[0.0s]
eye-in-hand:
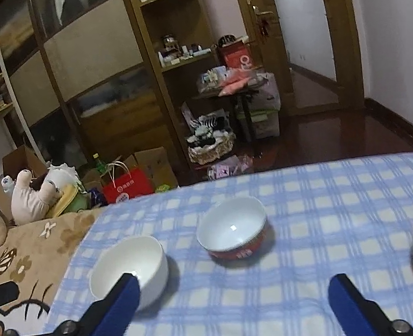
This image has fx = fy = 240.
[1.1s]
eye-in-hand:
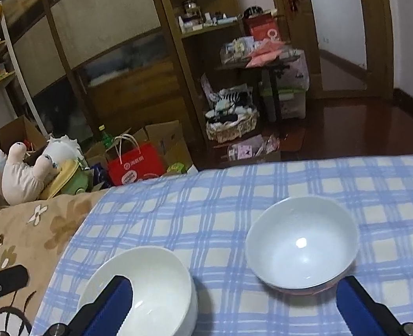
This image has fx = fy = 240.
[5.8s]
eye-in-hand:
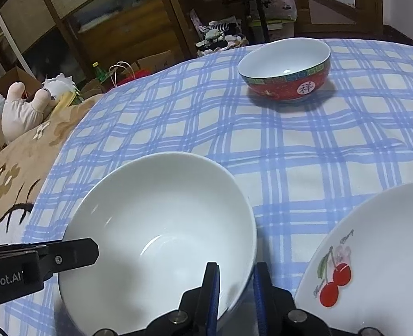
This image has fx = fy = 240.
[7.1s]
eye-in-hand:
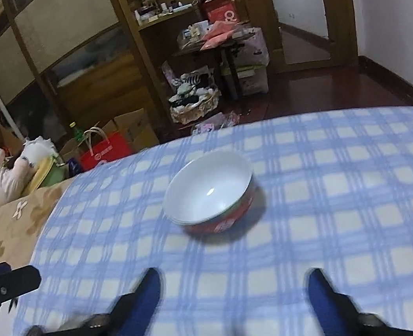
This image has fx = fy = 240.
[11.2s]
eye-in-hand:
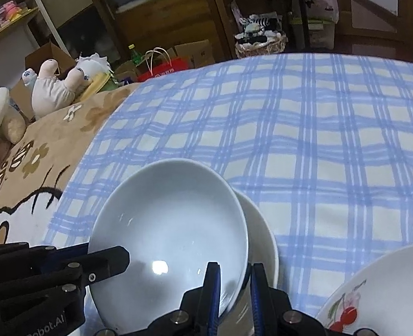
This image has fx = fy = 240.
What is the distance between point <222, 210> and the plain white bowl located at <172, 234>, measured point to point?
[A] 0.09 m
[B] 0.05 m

B

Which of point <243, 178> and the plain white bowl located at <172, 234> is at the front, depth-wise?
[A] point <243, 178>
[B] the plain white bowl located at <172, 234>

B

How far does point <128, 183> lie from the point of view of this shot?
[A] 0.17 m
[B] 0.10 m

A

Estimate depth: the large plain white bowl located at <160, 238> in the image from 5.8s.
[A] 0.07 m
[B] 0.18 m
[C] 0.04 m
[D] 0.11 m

B

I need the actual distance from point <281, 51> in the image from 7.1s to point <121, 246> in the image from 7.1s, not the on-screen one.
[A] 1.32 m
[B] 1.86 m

B

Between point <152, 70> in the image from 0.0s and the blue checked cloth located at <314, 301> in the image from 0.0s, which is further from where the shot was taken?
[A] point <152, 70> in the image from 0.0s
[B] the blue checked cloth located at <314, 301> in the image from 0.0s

A

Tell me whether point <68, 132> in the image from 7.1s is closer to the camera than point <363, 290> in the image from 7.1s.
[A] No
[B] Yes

A

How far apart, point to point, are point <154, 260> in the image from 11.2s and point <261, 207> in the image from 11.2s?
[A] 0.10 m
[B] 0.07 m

A

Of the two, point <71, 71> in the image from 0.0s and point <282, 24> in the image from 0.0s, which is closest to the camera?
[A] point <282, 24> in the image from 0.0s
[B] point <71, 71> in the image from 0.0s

B

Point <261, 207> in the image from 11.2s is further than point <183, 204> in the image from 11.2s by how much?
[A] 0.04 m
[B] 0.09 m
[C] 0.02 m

A

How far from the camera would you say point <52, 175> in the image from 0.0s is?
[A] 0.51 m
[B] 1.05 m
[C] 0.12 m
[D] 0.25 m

B

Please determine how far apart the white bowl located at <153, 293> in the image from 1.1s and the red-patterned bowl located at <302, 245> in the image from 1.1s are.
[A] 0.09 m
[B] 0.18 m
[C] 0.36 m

B

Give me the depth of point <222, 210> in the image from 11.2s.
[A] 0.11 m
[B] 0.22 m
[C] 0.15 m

C

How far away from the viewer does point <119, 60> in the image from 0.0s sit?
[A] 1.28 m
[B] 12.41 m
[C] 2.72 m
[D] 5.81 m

A

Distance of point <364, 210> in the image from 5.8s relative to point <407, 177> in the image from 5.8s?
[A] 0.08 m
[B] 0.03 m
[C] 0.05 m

A

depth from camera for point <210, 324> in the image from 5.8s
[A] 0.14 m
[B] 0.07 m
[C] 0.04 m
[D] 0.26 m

B

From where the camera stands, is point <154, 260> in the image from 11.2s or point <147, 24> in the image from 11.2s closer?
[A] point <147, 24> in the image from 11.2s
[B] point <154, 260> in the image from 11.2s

B

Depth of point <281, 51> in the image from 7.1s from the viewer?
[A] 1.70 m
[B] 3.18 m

A

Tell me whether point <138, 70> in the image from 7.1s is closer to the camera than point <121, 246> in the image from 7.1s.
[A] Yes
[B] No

B

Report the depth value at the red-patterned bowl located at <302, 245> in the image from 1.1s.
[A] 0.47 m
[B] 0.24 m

B

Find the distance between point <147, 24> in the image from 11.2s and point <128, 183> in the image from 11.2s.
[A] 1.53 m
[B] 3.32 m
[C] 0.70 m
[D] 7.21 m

A

